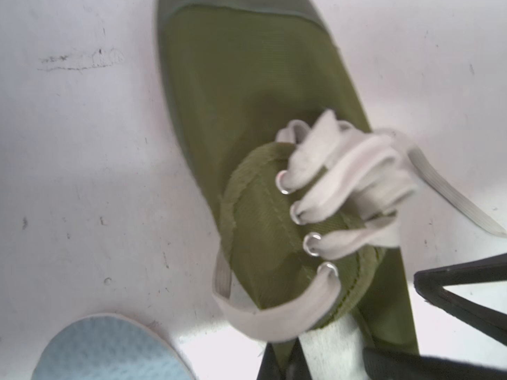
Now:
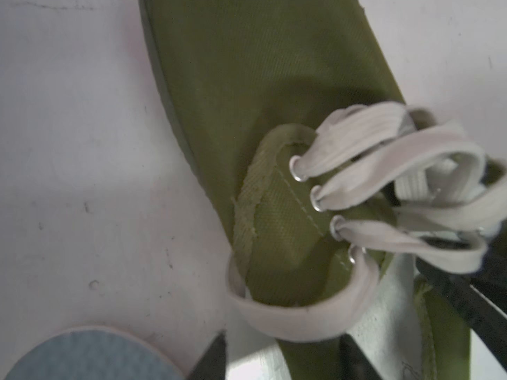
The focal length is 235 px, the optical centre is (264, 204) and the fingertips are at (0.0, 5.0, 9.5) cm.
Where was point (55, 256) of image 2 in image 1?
[78, 259]
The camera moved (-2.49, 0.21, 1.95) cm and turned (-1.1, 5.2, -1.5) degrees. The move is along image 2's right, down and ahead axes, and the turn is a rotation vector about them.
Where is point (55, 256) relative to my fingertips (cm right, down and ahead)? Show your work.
Match in image 1: (78, 259)
Lens distortion: small
With the camera's turn undone = (78, 259) rotated by (1.1, -5.2, 1.5) degrees = (40, 253)
Disparity in x = 40 - 55 = -15 px
Pixels from centre = 40 - 264 = -224 px
Depth = (focal length * move right - pixels from centre * move ahead) / disparity = (235 * (-2.49) - (-224) * 1.95) / (-15) = (-585.15 - (-436.8)) / (-15) = -148.35 / (-15) = 9.9 cm
Right of the camera = (x - centre x) * depth / focal length = (55 - 264) * 9.9 / 235 = -8.8 cm
Down from the camera = (y - centre y) * depth / focal length = (256 - 204) * 9.9 / 235 = 2.2 cm
From the fingertips = (right, down, depth) - fingertips = (-8.8, 2.2, 9.9) - (0.0, 5.0, 9.5) = (-8.8, -2.8, 0.4) cm
Would closing now pinch that exact spot? no
